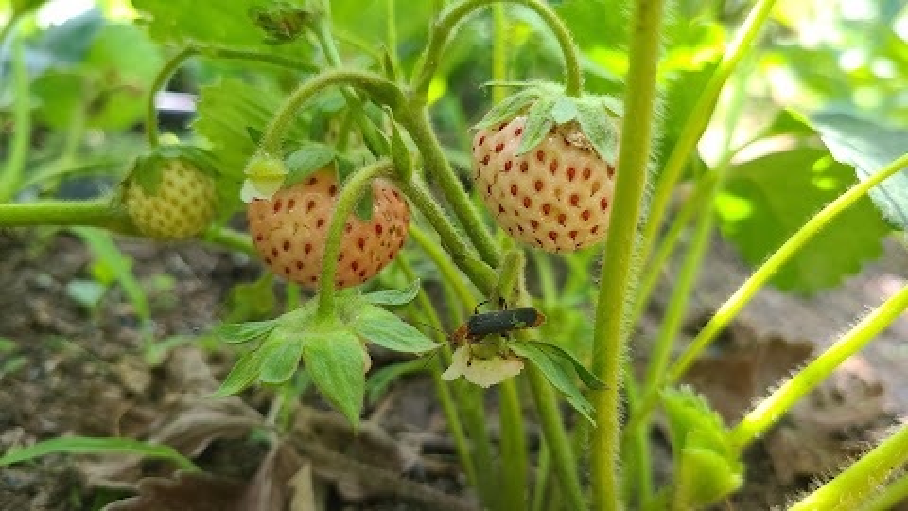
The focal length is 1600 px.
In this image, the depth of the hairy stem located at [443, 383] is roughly 360 millimeters.
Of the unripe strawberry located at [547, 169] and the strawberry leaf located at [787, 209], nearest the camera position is the unripe strawberry.
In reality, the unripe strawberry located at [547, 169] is 26 millimeters wide.
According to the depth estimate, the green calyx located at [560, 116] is 281 millimeters from the camera.
